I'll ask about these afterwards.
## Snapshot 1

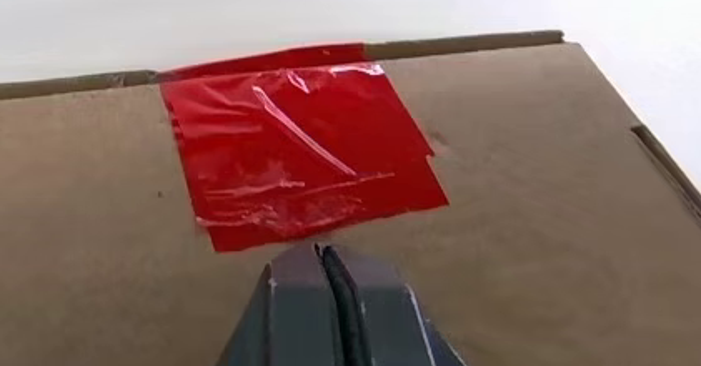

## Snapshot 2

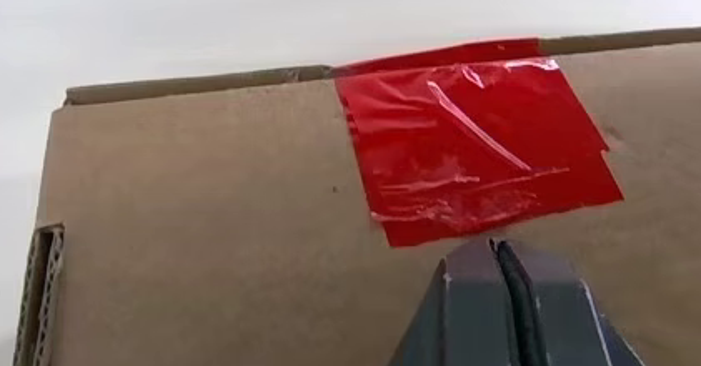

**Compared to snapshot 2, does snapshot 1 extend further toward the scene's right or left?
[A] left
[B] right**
B

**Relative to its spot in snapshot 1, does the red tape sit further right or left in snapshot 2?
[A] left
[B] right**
B

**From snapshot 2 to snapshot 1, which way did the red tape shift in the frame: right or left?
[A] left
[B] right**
A

